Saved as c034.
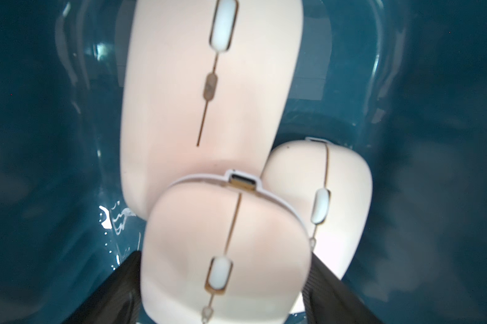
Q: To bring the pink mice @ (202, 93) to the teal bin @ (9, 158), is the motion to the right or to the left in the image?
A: left
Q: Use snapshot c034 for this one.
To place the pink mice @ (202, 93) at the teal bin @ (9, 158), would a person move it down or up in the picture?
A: down
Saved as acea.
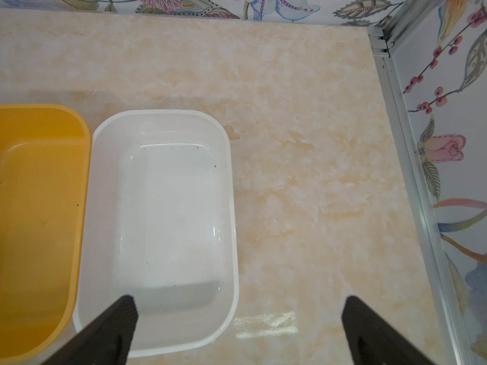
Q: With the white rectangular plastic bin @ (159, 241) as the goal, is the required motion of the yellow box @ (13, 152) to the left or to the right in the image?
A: right
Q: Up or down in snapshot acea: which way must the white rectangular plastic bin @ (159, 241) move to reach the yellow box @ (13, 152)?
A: up
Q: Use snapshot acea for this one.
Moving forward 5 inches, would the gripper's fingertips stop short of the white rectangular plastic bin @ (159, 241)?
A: yes
